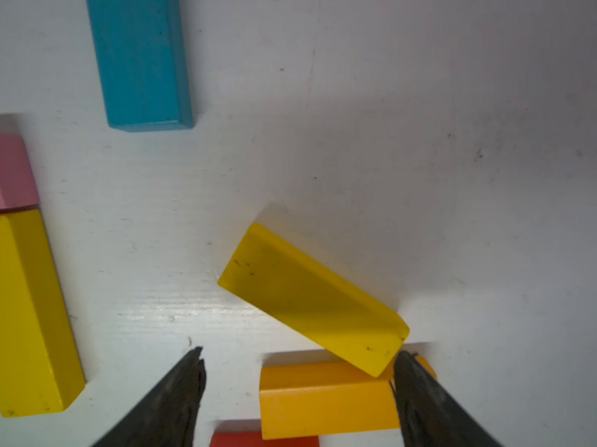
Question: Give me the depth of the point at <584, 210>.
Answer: 13.3cm from the camera.

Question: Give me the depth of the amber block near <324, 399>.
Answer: 12.5cm from the camera.

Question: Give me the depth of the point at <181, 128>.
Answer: 10.6cm from the camera.

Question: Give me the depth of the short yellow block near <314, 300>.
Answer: 11.4cm from the camera.

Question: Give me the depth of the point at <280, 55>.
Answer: 10.7cm from the camera.

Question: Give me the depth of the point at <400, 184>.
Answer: 12.3cm from the camera.

